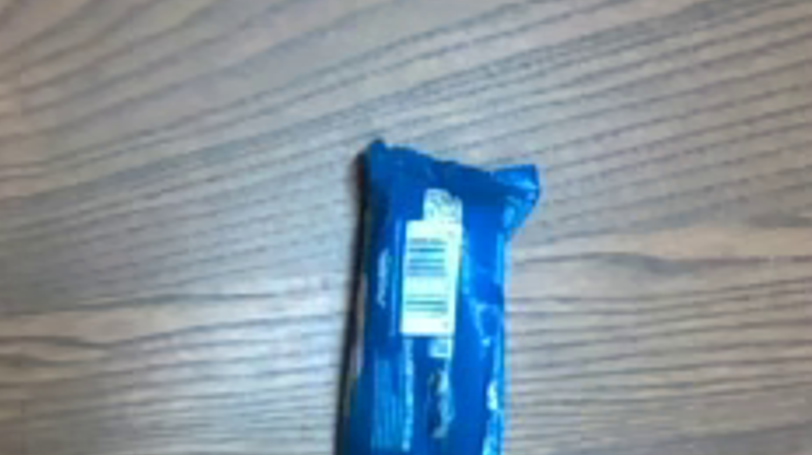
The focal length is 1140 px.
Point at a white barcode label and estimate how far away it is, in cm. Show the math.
Pixel: (428, 236)
Endpoints: (425, 333), (434, 214)
Apparent size = sqrt((434 - 425)^2 + (333 - 214)^2) = 119 px
Physical size ≈ 3.9 cm
Depth = focal length * physical size / apparent size = 1140 * 3.9 / 119 = 37.4 cm
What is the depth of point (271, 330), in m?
0.391
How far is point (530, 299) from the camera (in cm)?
39.7
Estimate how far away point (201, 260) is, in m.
0.392
